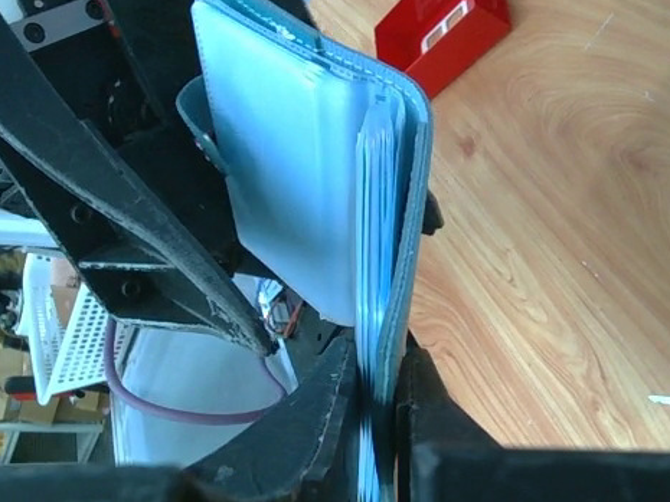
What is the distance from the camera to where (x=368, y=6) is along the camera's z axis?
0.548m

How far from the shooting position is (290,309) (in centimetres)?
53.9

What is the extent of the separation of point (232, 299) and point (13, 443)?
470.0 cm

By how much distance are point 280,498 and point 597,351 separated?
25.9 cm

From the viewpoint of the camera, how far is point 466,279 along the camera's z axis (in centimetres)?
37.2

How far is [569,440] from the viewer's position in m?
0.285

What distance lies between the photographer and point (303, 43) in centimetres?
15.1

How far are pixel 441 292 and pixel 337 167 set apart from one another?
24.2 cm

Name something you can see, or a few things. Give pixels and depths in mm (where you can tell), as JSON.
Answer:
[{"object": "card holder", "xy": [278, 154]}, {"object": "red block", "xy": [444, 17], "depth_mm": 414}]

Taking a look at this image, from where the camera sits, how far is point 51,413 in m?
4.194

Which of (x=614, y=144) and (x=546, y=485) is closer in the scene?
(x=546, y=485)

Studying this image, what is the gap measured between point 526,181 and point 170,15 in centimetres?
21.4

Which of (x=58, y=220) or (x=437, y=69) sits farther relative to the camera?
(x=437, y=69)

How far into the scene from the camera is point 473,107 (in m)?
0.399

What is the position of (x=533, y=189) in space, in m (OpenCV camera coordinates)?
(0.112, -0.035, 0.339)

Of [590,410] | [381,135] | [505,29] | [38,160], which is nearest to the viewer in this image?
[381,135]

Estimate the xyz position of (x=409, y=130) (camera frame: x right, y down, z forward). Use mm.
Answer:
(16, -26, 131)

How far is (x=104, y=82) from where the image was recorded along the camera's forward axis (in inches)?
8.29
